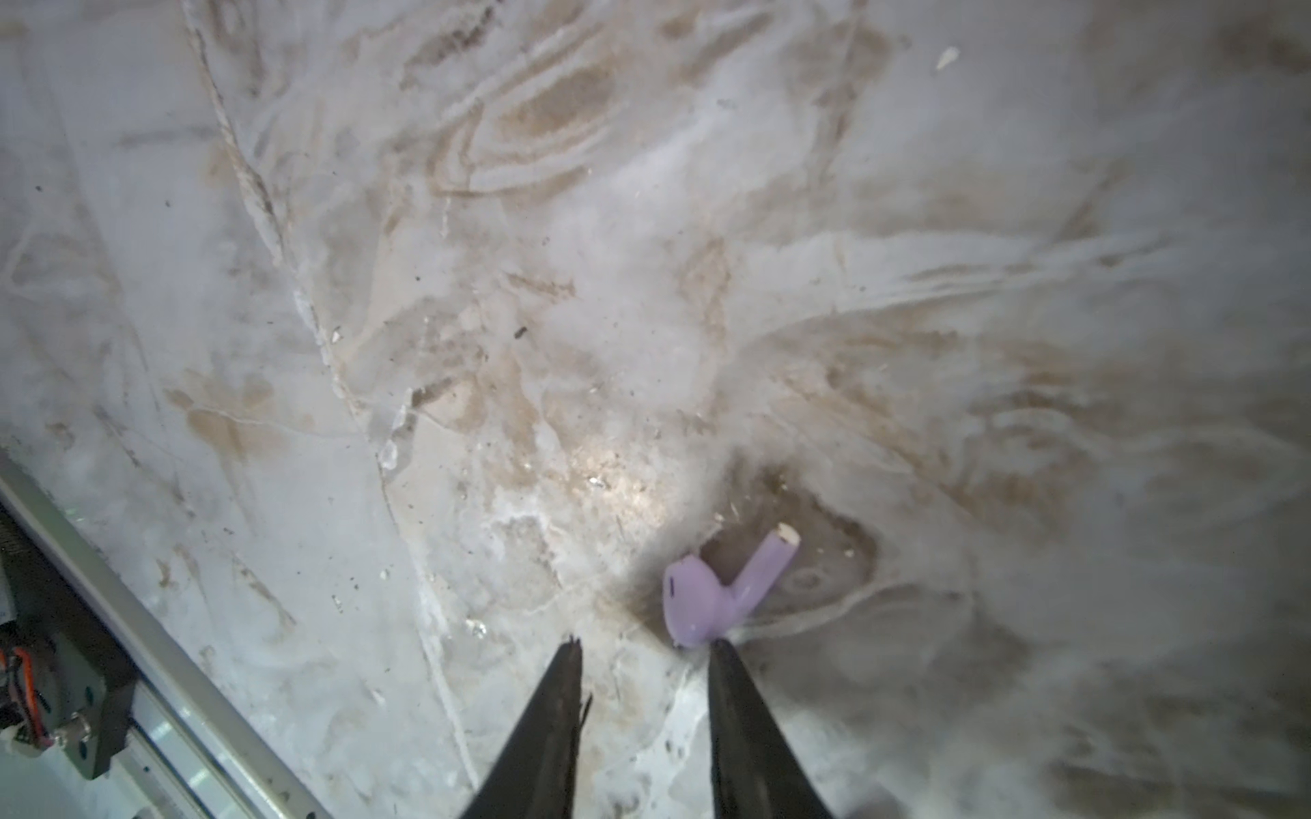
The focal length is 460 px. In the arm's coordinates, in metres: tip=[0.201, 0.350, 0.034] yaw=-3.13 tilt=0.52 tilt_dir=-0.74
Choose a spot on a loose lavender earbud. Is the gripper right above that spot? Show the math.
Loose lavender earbud: pixel (698, 602)
Spot straight below the gripper: (666, 626)
Gap right in the image ≈ 0.009 m
Gap up in the image ≈ 0.011 m
Image right, in the arm's axes = (cos(yaw), sin(yaw)) = (cos(-3.13), sin(-3.13)) = (-1.000, -0.012)
Image up, in the arm's axes = (-sin(yaw), cos(yaw)) = (0.012, -1.000)
Move = gap right × image right + gap up × image up = 0.009 × (-1.000, -0.012) + 0.011 × (0.012, -1.000) = (-0.009, -0.011) m
Goal = tip + move = (0.201, 0.350) + (-0.009, -0.011) = (0.192, 0.339) m
Distance to move = √((-0.009)² + (-0.011)²) = 0.014 m
Lined up (within 0.02 m)? 0.014 < 0.02, so yes
